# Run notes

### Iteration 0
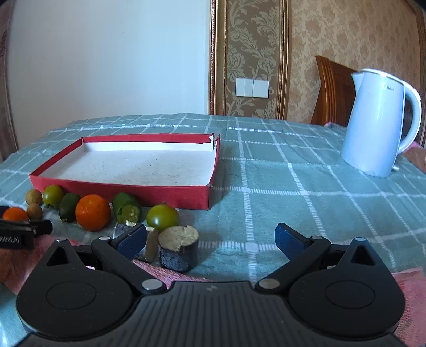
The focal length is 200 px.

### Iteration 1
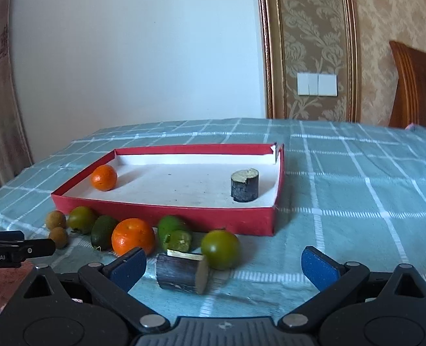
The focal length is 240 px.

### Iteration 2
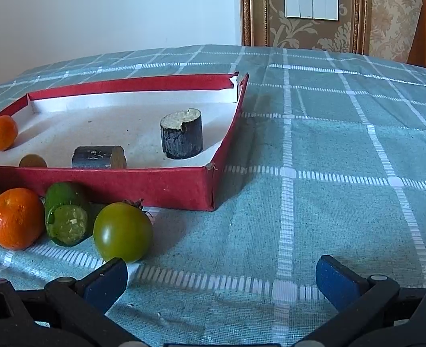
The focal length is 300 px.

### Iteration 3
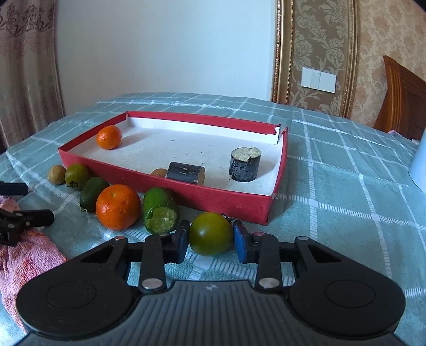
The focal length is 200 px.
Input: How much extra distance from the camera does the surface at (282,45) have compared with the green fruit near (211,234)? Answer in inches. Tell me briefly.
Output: Estimated 20.6in.
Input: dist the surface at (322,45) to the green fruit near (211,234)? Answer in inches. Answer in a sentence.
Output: It comes to 36.3in.
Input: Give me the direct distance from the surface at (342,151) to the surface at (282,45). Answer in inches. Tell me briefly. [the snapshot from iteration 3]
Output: ~23.2in
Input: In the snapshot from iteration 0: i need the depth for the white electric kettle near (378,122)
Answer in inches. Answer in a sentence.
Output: The depth is 11.8in.
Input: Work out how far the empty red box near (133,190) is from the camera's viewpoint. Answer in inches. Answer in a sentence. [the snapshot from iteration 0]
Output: It's about 8.9in away.
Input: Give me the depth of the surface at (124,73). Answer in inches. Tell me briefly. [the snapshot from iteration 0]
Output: Depth: 32.1in.
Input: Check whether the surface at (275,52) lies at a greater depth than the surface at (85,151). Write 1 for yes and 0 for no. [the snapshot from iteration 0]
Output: 1
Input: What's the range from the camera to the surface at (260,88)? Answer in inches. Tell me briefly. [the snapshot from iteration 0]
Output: Looks like 35.2in.
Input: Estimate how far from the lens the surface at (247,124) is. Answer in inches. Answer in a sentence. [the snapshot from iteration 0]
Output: The depth is 23.8in.
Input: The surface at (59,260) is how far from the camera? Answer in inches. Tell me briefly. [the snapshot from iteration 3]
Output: About 4.5in.
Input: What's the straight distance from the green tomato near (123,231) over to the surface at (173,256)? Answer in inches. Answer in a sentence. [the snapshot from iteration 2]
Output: I'd say 1.3in.
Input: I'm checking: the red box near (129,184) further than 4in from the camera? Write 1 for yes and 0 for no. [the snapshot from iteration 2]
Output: 1
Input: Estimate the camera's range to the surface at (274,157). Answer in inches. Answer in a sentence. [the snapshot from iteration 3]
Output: Its depth is about 11.1in.
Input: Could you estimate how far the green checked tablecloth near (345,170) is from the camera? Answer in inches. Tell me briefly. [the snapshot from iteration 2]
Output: Around 8.9in.
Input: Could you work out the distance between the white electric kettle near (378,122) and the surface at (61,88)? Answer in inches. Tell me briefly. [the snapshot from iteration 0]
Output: Close to 50.9in.
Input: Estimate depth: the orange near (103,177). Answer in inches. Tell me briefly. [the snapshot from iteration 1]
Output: Estimated at 13.9in.
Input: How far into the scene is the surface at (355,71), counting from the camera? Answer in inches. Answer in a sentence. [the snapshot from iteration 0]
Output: It's 36.8in away.
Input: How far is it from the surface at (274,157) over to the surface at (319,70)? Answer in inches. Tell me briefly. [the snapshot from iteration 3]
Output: roughly 28.0in
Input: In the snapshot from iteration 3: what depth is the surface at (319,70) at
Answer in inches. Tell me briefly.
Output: Maybe 27.0in.
